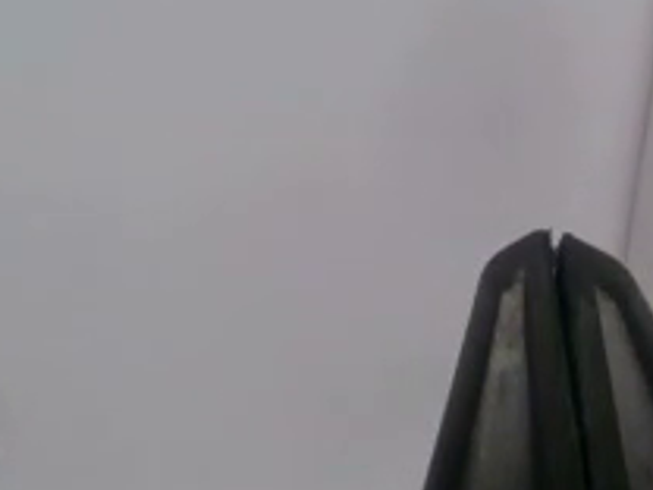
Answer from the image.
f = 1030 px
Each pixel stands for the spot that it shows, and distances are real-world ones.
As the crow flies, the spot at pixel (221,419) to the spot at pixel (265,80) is 33.4 cm.
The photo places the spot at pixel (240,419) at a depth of 86.4 cm.
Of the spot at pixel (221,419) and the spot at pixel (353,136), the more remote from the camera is the spot at pixel (221,419).
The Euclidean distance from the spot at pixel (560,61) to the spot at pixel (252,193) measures 22.0 cm.
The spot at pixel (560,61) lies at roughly 61.3 cm from the camera.
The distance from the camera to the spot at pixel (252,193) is 70.0 cm.
